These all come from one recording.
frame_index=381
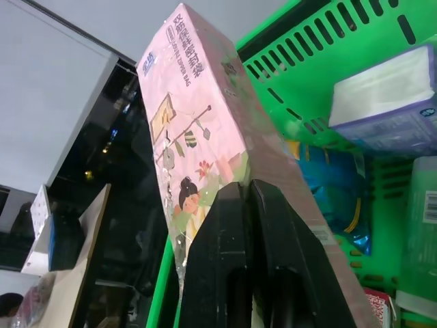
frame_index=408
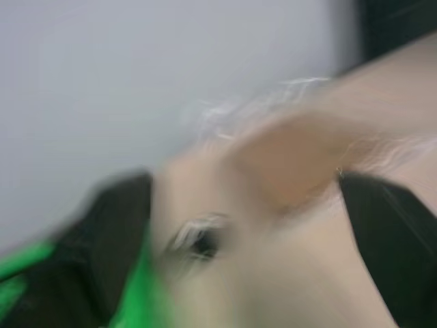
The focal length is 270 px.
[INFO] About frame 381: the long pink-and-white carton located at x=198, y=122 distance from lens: 14 cm
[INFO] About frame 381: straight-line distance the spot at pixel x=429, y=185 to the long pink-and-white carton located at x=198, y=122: 21 cm
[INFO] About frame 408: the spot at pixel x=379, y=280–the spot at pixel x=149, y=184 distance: 8 cm
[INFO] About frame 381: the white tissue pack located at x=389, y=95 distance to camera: 21 cm
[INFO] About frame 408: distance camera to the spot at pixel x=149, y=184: 10 cm
